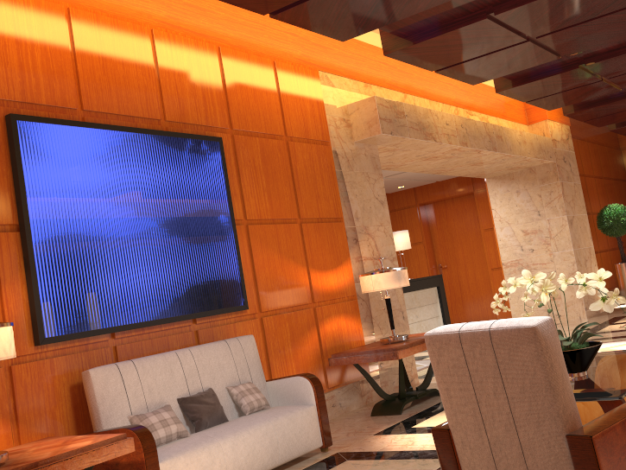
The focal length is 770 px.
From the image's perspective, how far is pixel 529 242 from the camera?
1357cm

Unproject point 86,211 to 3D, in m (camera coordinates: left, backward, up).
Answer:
(1.52, -5.11, 0.16)

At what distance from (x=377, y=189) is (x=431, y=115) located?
1378mm

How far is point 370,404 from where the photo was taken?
25.0 feet

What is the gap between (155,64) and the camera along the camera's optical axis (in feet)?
19.7

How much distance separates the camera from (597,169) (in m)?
16.8

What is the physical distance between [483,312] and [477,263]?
3.35ft

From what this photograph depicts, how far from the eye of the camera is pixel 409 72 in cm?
986

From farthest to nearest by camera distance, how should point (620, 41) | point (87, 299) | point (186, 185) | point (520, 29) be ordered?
1. point (620, 41)
2. point (520, 29)
3. point (186, 185)
4. point (87, 299)

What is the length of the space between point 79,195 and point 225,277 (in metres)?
1.48

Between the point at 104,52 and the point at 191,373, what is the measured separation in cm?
241

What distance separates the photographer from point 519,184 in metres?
13.6

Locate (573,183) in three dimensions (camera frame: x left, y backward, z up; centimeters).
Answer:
(-474, -1393, 94)

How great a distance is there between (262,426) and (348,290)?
2719mm

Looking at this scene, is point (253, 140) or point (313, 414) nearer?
point (313, 414)

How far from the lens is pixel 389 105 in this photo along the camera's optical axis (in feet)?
27.8

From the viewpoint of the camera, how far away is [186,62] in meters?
6.29

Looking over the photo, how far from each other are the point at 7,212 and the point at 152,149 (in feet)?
4.38

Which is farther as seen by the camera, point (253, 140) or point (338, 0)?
point (253, 140)

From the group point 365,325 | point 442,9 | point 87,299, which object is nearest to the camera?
point 87,299

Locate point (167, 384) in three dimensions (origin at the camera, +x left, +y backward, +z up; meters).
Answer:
(0.97, -5.10, -0.99)

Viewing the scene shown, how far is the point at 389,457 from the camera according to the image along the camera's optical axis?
204 inches

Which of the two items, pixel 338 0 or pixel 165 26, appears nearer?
pixel 338 0
